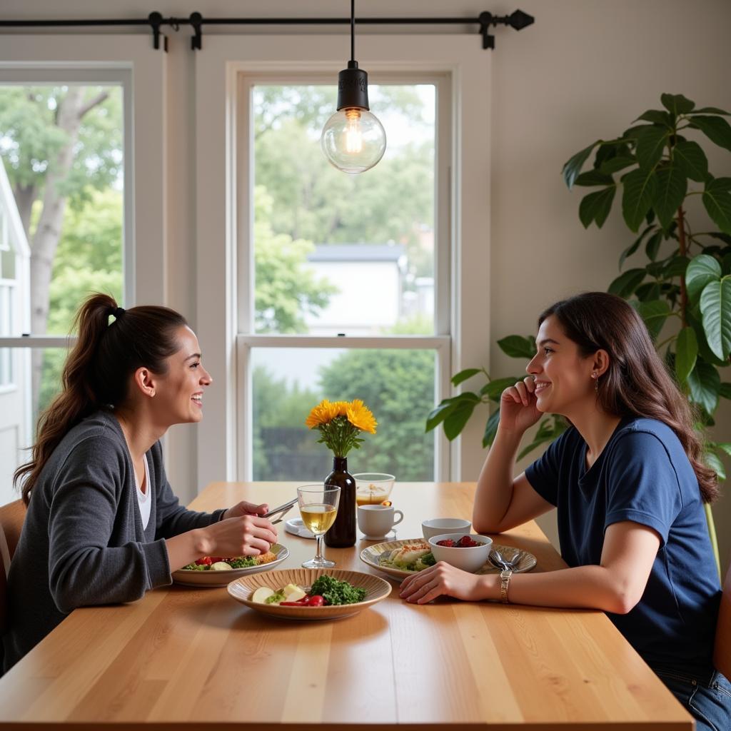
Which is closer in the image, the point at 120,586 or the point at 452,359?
the point at 120,586

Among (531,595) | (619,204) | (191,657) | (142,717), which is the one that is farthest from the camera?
(619,204)

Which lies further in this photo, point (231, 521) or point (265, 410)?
point (265, 410)

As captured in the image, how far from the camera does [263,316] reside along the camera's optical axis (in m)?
3.49

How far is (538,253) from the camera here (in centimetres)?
329

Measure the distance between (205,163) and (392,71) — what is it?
82 cm

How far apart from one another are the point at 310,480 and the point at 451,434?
722 millimetres

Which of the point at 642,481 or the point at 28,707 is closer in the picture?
the point at 28,707

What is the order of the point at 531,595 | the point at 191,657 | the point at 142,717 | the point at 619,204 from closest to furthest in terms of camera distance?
the point at 142,717 < the point at 191,657 < the point at 531,595 < the point at 619,204

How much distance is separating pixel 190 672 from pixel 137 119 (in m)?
2.60

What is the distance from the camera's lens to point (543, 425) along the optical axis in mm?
3020

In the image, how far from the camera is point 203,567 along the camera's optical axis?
155cm

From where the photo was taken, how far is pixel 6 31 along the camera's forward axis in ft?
10.7

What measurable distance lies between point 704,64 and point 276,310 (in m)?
1.92

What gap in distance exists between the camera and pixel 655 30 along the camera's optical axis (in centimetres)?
323

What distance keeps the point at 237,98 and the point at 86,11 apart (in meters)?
0.64

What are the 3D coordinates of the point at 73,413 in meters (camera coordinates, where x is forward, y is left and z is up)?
(1.70, 0.59, -0.10)

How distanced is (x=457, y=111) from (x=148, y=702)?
275 centimetres

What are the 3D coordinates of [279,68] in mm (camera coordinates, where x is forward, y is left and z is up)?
(3326, 338, 1165)

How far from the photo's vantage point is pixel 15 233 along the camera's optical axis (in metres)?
3.49

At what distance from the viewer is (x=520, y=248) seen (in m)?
3.29

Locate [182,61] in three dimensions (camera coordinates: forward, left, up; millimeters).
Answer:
(3287, 711, 1182)

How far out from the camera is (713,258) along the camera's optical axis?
2.68 meters
